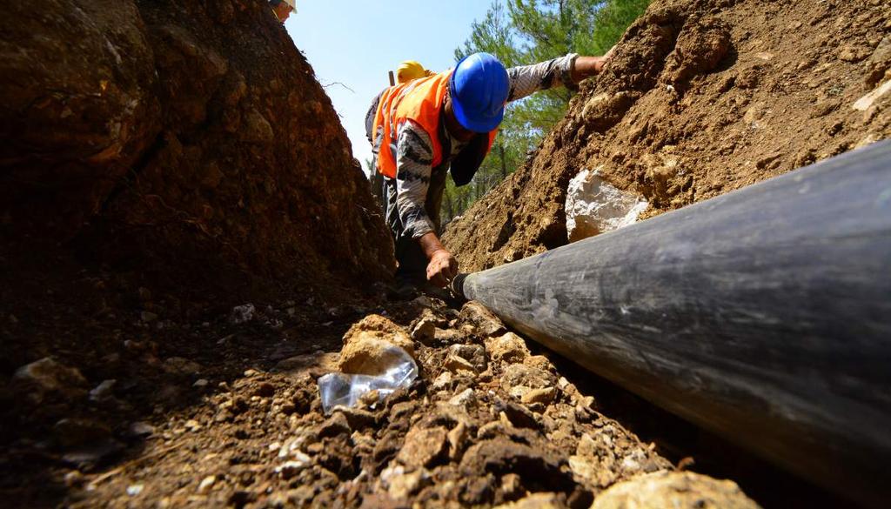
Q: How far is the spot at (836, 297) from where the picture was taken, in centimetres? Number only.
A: 47.2
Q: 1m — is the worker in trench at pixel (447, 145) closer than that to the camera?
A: no
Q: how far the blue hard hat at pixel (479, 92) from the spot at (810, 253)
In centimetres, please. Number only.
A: 114.2
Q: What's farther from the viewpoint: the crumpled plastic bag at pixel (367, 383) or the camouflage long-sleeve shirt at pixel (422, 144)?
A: camouflage long-sleeve shirt
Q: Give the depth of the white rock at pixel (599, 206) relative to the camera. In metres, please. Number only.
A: 1.360
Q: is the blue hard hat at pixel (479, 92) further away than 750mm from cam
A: yes
